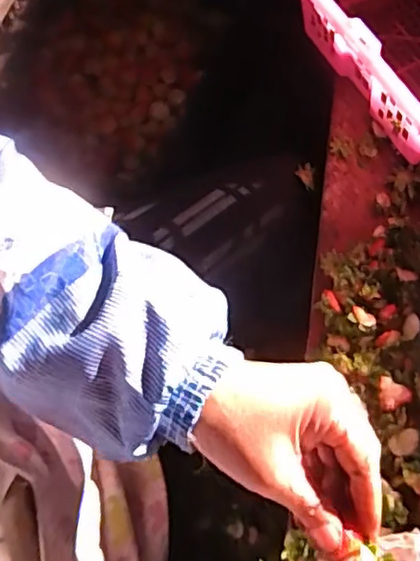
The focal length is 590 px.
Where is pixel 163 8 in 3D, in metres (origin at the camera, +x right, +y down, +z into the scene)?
(-0.072, -0.408, 0.850)

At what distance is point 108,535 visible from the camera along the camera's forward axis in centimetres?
50.4

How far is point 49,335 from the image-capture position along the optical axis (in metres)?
0.322

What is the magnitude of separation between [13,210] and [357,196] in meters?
0.262

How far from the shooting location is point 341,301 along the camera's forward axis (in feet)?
1.435

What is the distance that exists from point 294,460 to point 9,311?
155 mm

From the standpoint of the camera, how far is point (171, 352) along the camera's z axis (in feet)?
0.991

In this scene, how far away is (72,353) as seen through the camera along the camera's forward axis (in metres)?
0.310

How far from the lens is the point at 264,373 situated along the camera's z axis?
32.7 centimetres

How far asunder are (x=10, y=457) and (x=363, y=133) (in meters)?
0.332

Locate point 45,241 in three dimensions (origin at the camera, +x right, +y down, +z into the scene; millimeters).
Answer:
(-82, -24, 328)

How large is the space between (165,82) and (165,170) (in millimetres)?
122

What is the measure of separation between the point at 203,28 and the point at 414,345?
0.623 m

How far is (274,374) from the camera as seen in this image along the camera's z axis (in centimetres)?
32.7

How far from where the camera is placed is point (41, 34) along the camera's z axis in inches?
31.84

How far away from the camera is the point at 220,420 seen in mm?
308

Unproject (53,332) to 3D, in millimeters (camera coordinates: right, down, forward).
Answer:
(-74, 21, 322)
